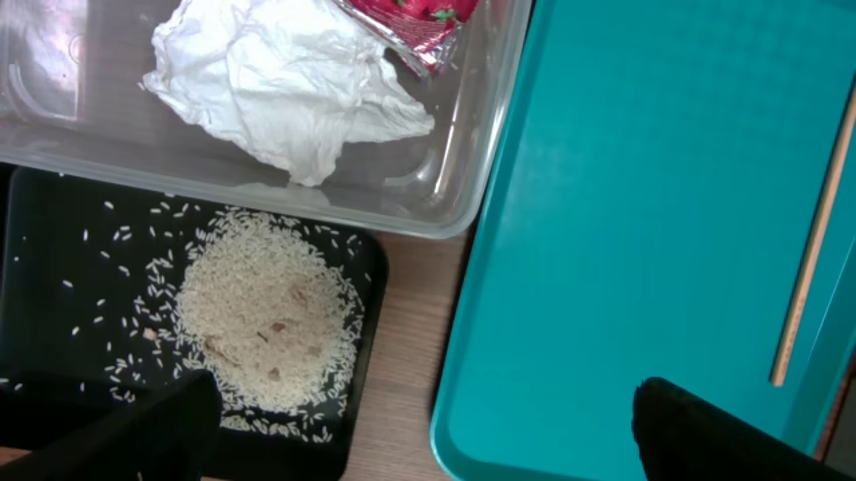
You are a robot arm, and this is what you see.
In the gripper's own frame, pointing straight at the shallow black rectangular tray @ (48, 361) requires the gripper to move down.
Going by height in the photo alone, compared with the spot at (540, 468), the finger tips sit higher.
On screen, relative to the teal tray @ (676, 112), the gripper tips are lower.
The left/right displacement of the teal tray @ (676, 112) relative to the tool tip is 6.9 inches right.
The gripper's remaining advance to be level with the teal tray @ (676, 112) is 9.7 inches.
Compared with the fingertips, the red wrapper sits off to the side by 0.3 inches left.
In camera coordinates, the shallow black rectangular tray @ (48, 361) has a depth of 12.1 inches.
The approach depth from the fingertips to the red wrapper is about 8.5 inches.
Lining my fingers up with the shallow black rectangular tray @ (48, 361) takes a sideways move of 10.7 inches left.
